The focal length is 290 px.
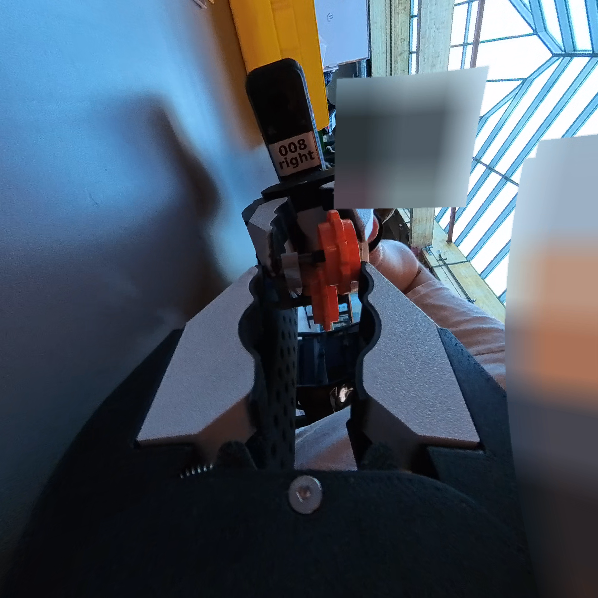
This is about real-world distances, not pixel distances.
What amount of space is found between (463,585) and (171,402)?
2.54 inches

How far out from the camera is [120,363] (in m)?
0.110

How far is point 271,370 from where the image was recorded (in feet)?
0.759

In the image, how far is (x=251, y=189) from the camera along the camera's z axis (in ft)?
1.098

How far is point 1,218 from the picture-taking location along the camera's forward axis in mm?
79

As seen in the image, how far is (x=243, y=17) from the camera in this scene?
1.161ft

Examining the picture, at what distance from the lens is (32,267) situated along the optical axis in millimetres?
84

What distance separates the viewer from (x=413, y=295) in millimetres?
451

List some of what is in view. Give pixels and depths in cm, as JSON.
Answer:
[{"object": "yellow bin", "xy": [278, 23], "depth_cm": 35.2}, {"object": "grey tabletop", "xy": [81, 172], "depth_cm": 10.5}]

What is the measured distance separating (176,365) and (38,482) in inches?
1.71

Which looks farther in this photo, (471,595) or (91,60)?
(91,60)

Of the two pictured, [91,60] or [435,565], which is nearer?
[435,565]

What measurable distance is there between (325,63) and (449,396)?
4.015m

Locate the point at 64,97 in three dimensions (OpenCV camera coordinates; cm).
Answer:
(-8.0, -7.0, 10.2)

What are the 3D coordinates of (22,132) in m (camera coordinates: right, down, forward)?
(-0.079, -0.049, 0.087)

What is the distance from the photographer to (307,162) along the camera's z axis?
255 mm

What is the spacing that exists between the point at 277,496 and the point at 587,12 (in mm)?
7684

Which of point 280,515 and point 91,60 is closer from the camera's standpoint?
point 280,515
